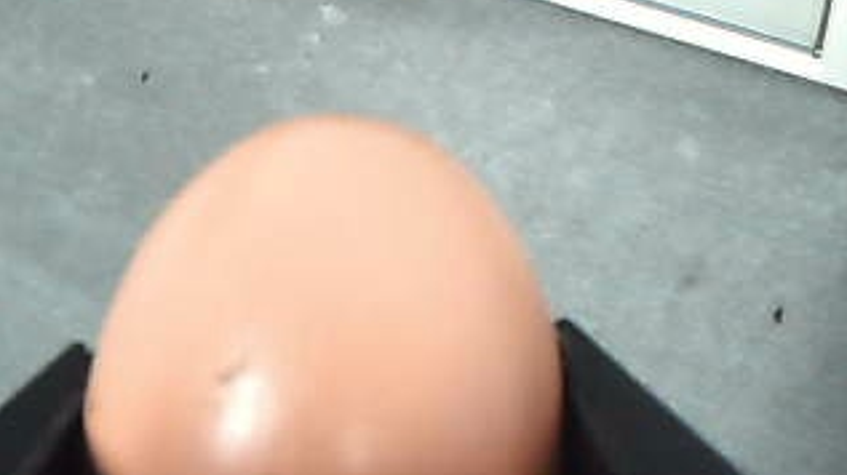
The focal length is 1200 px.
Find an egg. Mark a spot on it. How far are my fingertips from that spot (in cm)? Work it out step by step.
Where the fingertips would meet: at (324, 373), depth ~ 12.3 cm
Egg: at (327, 382), depth ~ 8.8 cm
Ahead = object depth - fingertip depth = 8.8 - 12.3 = -3.5 cm
Right of the fingertips ~ 0.0 cm
Down from the fingertips ~ -0.8 cm
Straight-line distance = sqrt(ahead**2 + right**2 + down**2) = sqrt((-3.5)**2 + 0.0**2 + (-0.8)**2) = 3.6 cm
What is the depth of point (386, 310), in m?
0.092
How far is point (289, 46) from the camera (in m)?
0.410
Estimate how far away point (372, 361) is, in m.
0.089
